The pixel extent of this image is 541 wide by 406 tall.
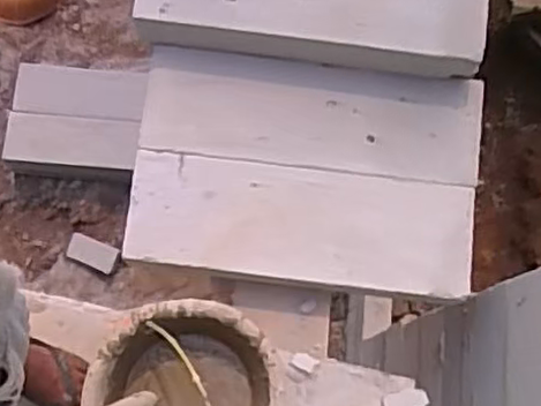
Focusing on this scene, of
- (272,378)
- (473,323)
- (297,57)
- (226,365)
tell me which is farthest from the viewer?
(473,323)

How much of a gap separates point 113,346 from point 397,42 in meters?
0.726

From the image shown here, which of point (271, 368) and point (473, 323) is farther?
point (473, 323)

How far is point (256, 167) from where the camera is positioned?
4.610 feet

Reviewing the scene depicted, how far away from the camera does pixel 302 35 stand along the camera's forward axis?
1.362m

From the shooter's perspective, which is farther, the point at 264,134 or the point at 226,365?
the point at 264,134

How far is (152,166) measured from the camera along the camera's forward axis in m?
1.407

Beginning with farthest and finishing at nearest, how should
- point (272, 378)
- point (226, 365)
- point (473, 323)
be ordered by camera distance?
point (473, 323) → point (226, 365) → point (272, 378)

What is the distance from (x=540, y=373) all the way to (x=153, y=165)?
0.769 m

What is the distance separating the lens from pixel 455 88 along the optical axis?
1457 millimetres

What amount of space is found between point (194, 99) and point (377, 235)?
42.6 centimetres

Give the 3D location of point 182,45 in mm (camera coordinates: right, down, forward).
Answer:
(-168, -301, 1446)

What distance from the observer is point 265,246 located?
4.438 feet

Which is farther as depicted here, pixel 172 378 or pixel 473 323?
pixel 473 323

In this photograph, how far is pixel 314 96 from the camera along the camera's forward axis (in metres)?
1.445

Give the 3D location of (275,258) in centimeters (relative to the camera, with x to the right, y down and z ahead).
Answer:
(0.7, 9.9, 135.2)

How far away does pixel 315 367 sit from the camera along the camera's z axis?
1361 mm

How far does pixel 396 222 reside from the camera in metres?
1.375

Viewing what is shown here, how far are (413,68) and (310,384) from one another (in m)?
0.605

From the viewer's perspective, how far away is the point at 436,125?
1455mm

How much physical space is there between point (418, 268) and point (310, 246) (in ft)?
0.626

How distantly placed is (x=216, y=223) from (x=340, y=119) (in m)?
0.310

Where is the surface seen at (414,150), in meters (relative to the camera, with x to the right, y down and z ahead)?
(0.267, -0.098, 1.436)
